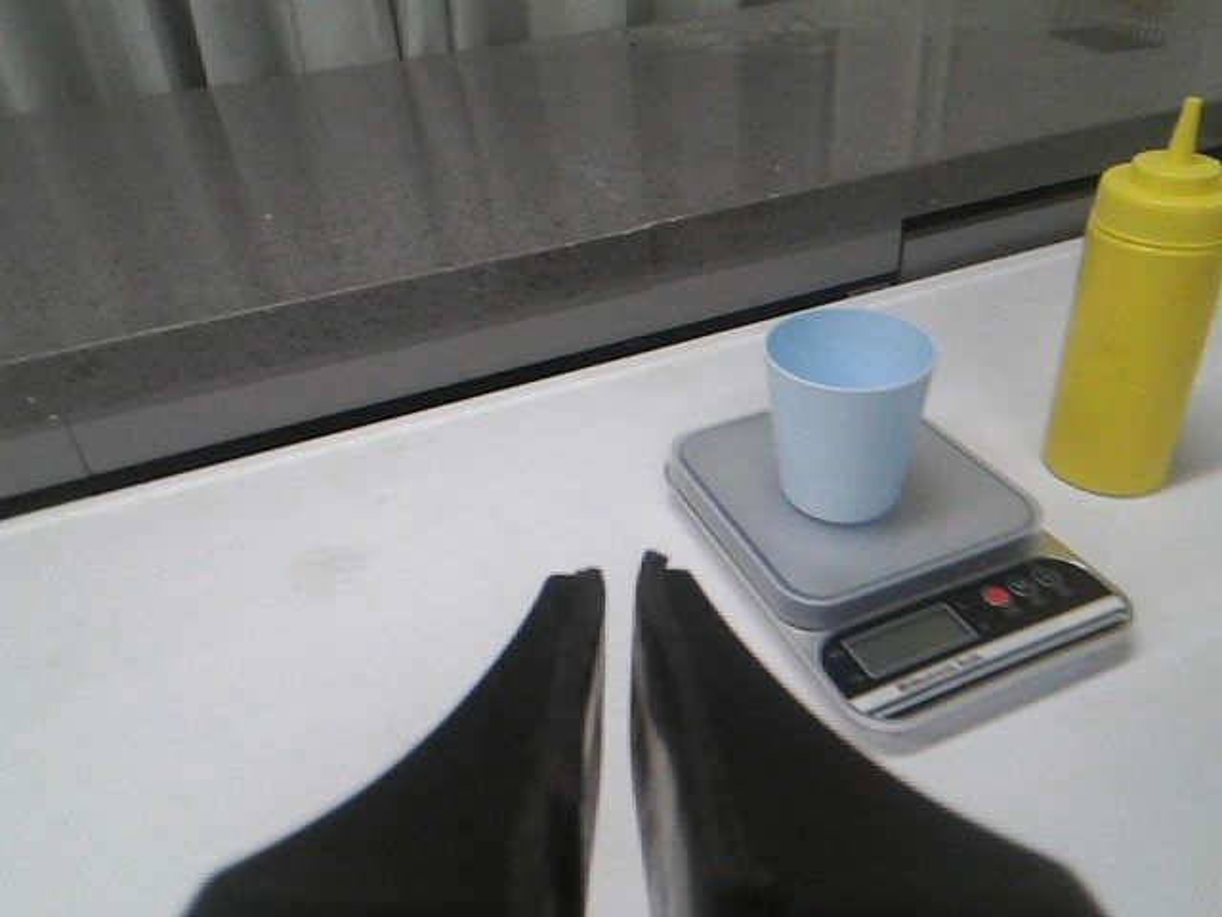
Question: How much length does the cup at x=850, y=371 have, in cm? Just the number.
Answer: 10.2

